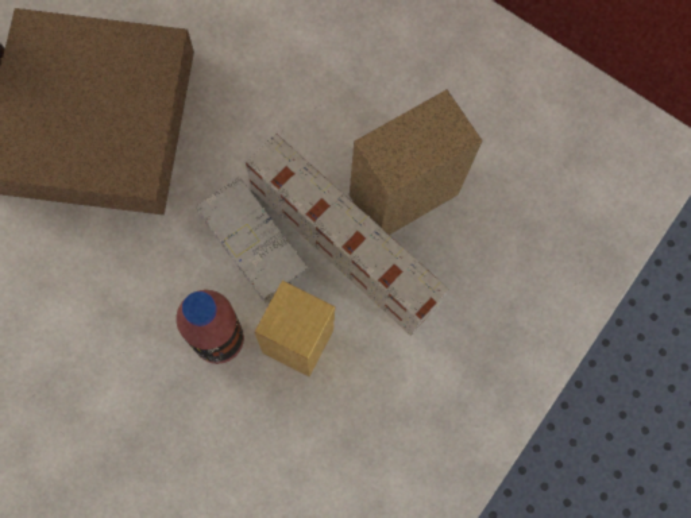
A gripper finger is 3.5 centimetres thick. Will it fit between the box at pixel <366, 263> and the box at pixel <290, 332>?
Yes
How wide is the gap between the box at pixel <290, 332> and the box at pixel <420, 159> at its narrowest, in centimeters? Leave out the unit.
11.3
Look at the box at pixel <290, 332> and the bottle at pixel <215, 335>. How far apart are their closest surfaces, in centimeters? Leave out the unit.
2.3
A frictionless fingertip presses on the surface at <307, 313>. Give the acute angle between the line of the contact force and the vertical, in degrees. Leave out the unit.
0
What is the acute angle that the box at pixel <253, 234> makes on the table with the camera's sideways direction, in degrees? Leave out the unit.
53
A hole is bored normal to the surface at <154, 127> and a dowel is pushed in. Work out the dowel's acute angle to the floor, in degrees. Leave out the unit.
90
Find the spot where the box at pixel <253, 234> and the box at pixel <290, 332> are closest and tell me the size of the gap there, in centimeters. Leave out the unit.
1.8
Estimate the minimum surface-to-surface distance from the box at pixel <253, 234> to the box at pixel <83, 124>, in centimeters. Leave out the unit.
3.6
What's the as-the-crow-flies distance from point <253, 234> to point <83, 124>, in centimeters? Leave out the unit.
21.8
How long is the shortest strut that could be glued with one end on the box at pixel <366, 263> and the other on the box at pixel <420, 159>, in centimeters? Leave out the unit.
0.9
